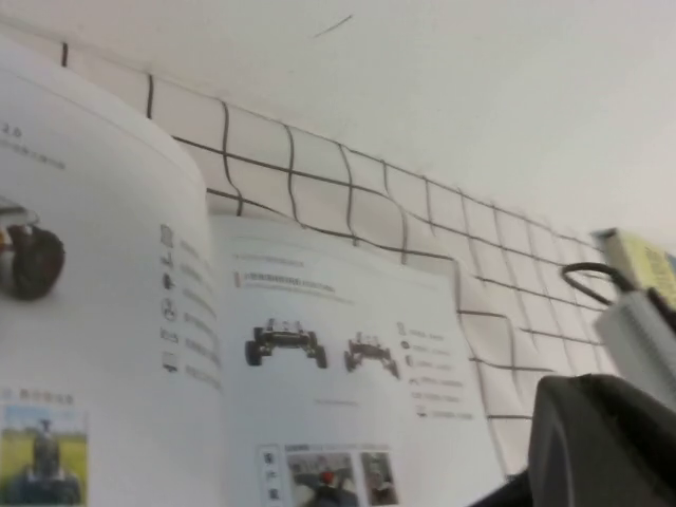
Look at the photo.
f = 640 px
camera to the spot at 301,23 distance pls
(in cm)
~38.2 cm
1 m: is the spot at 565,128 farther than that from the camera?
no
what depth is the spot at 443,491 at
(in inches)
~15.3 in
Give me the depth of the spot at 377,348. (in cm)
~41.4 cm
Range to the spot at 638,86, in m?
~0.496 m
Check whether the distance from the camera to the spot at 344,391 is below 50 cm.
yes
